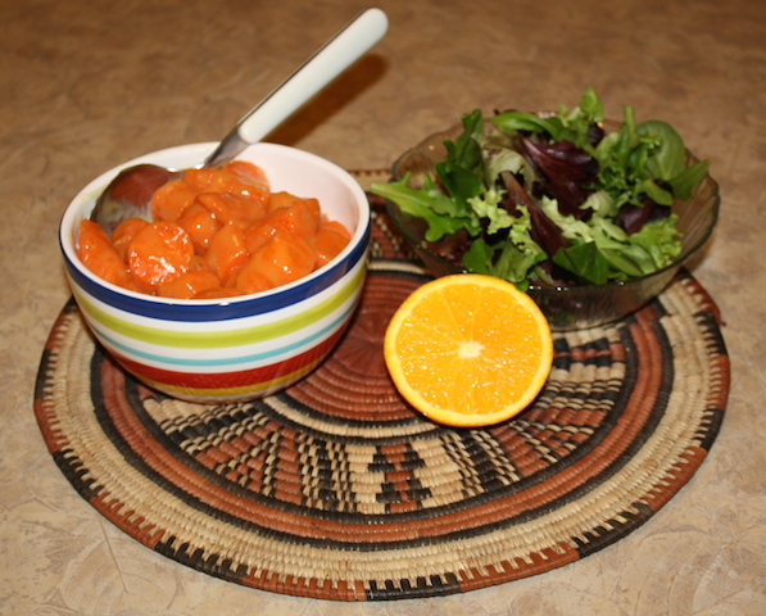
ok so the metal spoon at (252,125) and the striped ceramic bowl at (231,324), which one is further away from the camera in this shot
The metal spoon, by depth.
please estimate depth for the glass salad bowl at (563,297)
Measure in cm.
Depth: 60.1 centimeters.
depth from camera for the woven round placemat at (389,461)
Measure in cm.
About 56.5 centimeters.
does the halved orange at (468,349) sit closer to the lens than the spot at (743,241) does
yep
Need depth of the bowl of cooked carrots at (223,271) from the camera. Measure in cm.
Maybe 56.5 centimeters.
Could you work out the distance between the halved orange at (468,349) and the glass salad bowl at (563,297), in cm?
About 5.9 centimeters.
